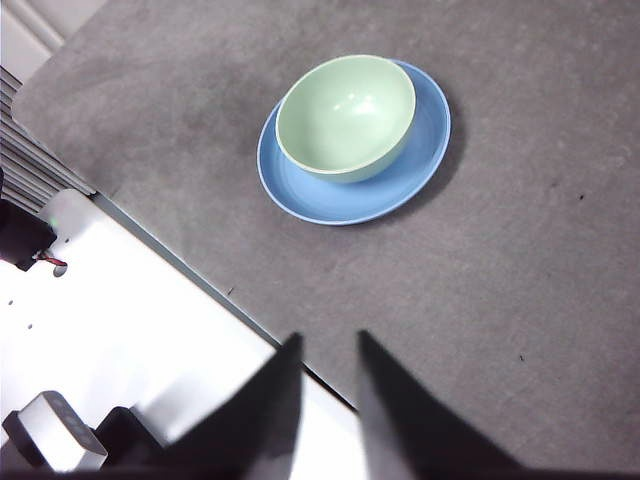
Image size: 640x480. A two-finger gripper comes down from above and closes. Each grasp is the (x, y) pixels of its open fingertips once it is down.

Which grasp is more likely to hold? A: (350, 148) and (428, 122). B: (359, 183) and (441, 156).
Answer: A

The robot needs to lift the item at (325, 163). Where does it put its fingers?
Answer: [[347, 148], [434, 129]]

